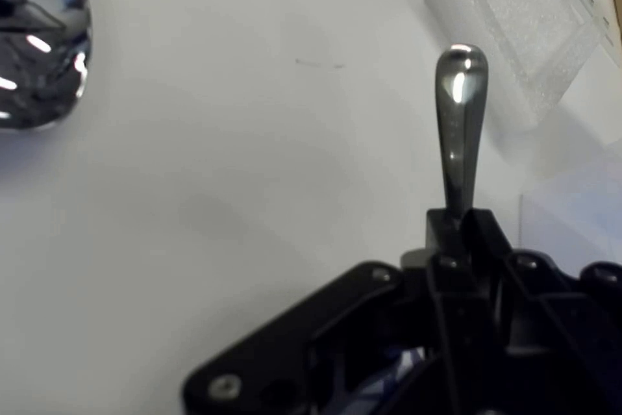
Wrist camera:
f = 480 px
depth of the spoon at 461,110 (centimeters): 17.4
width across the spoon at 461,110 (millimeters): 16
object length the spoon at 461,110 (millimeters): 63
